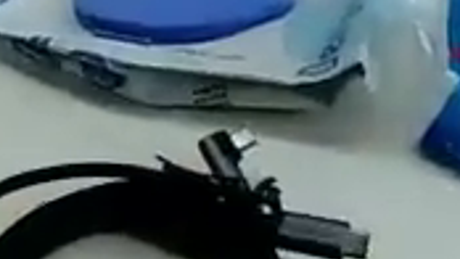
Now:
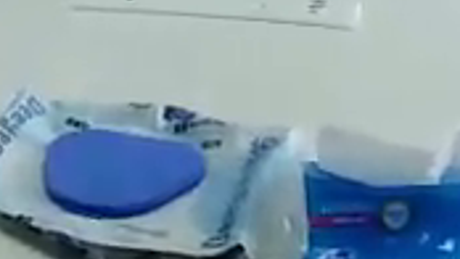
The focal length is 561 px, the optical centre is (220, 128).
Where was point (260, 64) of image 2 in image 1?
out of view
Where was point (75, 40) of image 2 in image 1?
out of view
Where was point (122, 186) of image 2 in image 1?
[182, 10]
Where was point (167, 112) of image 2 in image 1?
out of view
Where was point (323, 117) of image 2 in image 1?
out of view
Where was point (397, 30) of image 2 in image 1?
out of view
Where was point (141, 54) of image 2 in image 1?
out of view
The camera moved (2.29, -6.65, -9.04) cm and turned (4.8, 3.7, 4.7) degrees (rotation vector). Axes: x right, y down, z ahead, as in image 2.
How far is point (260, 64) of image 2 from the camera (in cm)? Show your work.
Same point in image 1: out of view, so can't triangulate
Depth ~ 45.7 cm
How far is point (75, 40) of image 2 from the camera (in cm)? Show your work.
Same point in image 1: out of view, so can't triangulate
Depth ~ 53.2 cm
